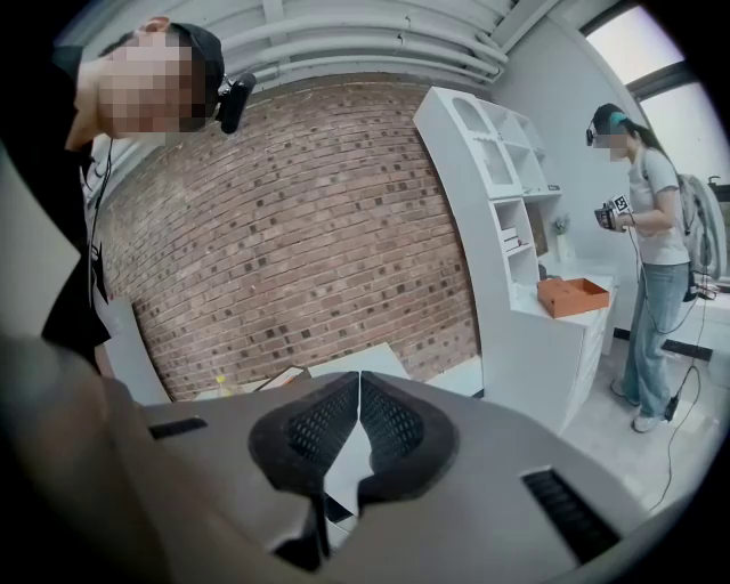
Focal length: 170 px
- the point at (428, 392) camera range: 76 millimeters
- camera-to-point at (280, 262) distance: 794 millimeters
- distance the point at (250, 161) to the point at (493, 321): 1600 millimeters
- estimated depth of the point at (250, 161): 721 millimeters
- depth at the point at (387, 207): 856 millimeters
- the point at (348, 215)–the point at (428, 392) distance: 873 millimeters
